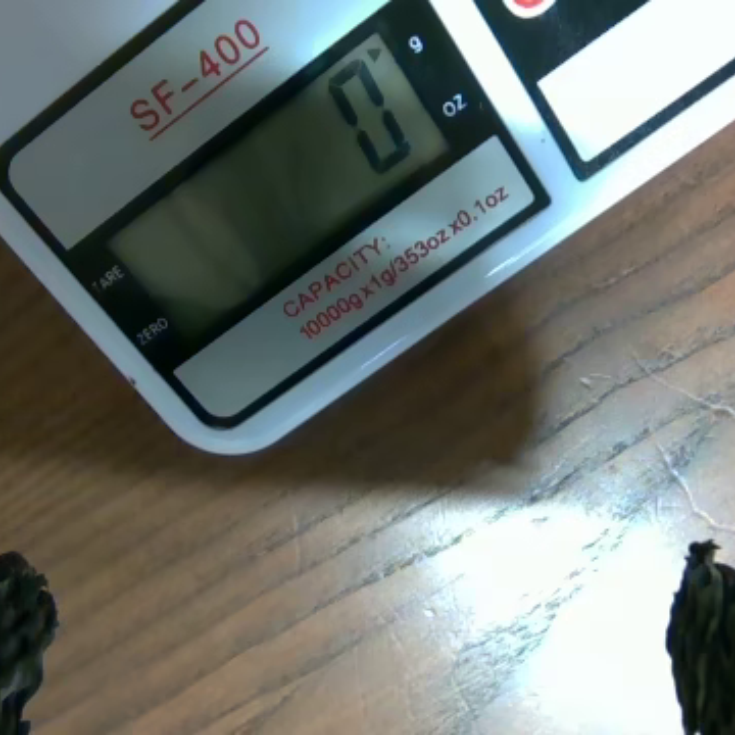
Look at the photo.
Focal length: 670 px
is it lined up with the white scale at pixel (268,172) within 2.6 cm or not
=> No
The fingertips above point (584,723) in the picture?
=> Yes
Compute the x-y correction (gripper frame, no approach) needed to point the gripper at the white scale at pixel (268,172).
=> 0.6 in to the left, 2.1 in up
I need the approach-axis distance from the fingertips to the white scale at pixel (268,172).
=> ~1.3 in
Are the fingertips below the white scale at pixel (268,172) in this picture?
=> Yes
